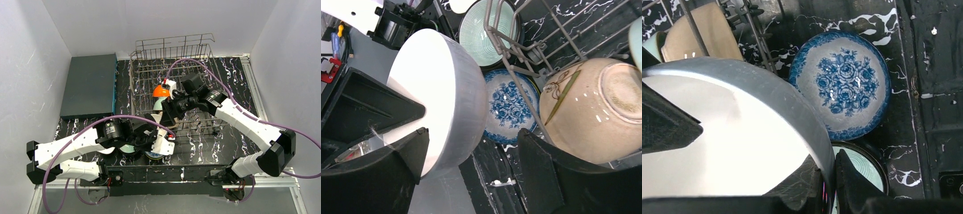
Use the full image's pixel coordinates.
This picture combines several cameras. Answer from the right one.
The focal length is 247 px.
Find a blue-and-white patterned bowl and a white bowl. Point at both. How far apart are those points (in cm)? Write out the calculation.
Blue-and-white patterned bowl: at (841, 90), depth ≈ 31.5 cm
White bowl: at (710, 136), depth ≈ 15.2 cm
Offset across the image ≈ 9.9 cm
Depth offset = 31.5 - 15.2 = 16.3 cm
Straight-line distance = √(offset across the image² + depth offset²) = √(9.9² + 16.3²) = 19.1 cm
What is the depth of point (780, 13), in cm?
33.1
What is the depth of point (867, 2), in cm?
29.5
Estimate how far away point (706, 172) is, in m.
0.154
